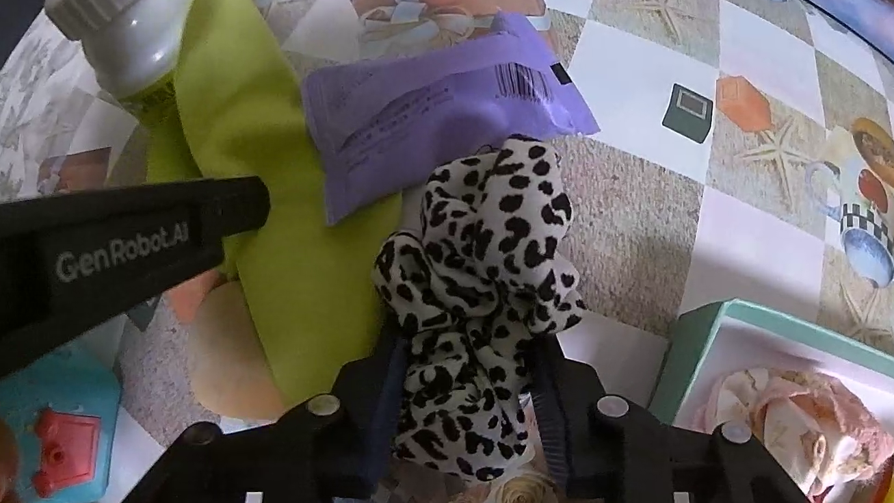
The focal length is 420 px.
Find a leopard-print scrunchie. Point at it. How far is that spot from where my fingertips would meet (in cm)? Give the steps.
Where the fingertips would meet: at (465, 331), depth ≈ 12.9 cm
Leopard-print scrunchie: at (483, 281), depth ≈ 10.3 cm
Ahead = object depth − fingertip depth = 10.3 − 12.9 = -2.6 cm
Right of the fingertips ≈ 0.4 cm
Down from the fingertips ≈ -2.0 cm
Total distance = √(ahead² + right² + down²) = √((-2.6)² + 0.4² + (-2.0)²) = 3.3 cm
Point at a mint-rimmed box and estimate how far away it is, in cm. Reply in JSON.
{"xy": [811, 336], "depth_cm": 9.4}
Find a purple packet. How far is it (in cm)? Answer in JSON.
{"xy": [435, 110], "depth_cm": 12.0}
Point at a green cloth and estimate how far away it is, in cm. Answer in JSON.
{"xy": [250, 137], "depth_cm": 12.2}
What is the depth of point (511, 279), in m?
0.091
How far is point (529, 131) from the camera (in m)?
0.123
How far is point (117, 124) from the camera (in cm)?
17.5
